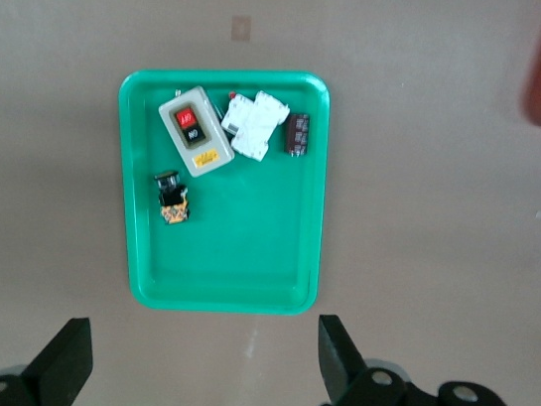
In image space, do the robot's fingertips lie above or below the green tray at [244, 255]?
below
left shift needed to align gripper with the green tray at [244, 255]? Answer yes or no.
no
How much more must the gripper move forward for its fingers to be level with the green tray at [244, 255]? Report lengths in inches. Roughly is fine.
15
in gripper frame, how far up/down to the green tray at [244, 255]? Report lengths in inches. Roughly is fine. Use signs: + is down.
3
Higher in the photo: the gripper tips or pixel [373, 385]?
the gripper tips
